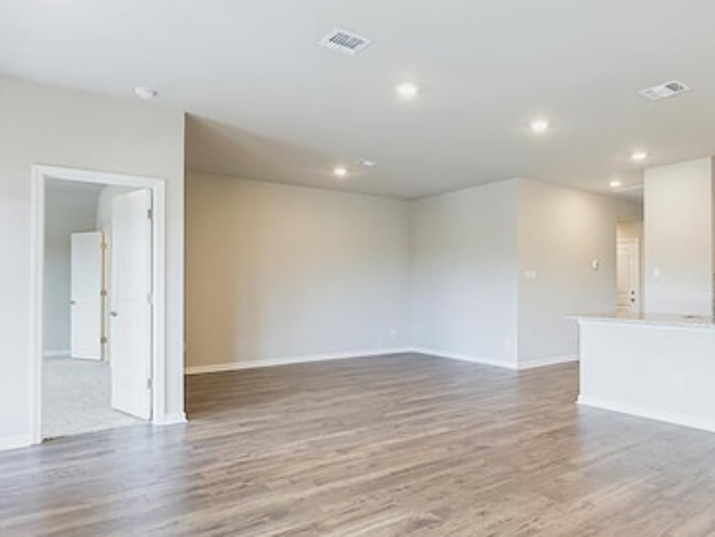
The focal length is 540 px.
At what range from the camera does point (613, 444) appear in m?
3.66

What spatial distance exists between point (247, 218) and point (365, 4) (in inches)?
211

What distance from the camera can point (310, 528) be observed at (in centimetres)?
266

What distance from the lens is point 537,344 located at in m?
7.42

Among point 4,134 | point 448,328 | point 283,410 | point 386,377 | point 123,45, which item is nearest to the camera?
point 123,45

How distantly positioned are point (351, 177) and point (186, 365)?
11.0 feet

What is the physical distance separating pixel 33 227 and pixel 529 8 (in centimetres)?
379

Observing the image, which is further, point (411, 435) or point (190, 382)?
point (190, 382)

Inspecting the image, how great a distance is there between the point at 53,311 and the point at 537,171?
808 cm

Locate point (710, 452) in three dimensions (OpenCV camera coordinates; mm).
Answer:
(2457, 1282, 3382)

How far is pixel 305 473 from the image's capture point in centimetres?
344

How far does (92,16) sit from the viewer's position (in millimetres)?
3358

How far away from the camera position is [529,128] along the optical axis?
199 inches

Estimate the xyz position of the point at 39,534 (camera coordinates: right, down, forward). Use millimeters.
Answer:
(-1487, 1277, 2802)

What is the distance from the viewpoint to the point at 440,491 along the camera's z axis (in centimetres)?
302

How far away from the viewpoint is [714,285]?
5673mm

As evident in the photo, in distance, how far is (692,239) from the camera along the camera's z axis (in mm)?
5878

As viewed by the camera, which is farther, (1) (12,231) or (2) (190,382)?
(2) (190,382)

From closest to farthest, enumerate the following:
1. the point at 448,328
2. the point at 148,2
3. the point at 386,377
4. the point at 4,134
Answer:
the point at 148,2
the point at 4,134
the point at 386,377
the point at 448,328

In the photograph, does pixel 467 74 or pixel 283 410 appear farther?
pixel 283 410

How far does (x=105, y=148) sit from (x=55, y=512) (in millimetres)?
2792

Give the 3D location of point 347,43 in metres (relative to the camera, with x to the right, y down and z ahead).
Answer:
(-0.03, -1.39, 3.47)

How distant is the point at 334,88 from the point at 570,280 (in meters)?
5.19
